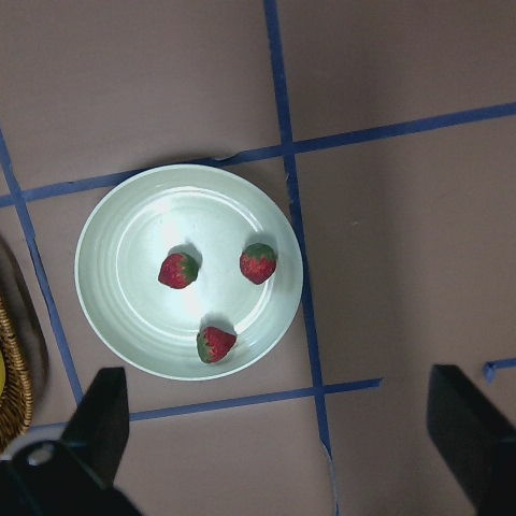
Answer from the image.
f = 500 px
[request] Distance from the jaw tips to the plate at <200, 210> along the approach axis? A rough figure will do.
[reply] Roughly 28 centimeters ahead of the tips.
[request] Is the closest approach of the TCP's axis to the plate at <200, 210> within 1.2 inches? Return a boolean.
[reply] False
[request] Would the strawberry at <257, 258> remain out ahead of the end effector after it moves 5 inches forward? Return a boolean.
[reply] True
